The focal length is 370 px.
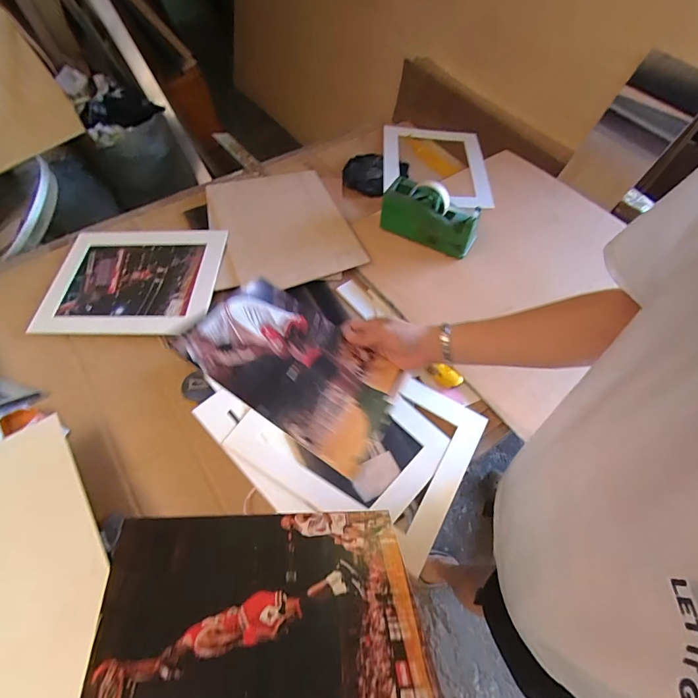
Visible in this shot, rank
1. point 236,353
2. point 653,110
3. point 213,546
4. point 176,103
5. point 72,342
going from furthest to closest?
point 176,103 > point 653,110 > point 72,342 > point 236,353 > point 213,546

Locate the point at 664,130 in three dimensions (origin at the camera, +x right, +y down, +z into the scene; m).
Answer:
(0.861, -0.596, 1.023)

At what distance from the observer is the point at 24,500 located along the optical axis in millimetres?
533

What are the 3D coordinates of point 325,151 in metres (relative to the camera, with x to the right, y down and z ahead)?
(-0.066, -0.563, 1.065)

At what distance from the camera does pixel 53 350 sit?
2.287 ft

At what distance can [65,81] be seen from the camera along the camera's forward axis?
1.256 metres

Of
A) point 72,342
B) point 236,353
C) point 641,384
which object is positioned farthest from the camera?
point 72,342

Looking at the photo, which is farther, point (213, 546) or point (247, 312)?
point (247, 312)

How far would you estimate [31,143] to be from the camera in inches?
49.34

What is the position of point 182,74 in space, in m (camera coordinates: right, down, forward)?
(-0.928, -1.524, 2.081)

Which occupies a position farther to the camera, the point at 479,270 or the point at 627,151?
the point at 627,151

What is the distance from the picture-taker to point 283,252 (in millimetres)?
737

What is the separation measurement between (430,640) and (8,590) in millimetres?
1073

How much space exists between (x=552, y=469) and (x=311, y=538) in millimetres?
273

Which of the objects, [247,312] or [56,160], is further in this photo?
[56,160]

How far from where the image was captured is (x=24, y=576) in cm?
49.3

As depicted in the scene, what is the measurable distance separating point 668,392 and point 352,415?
297 mm

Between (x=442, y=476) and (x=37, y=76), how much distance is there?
5.206ft

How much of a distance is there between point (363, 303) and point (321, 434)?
1.274ft

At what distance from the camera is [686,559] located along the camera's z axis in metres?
0.224

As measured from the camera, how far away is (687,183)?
0.297 m

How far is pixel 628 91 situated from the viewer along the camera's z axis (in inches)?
41.21

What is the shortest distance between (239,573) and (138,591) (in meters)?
0.081
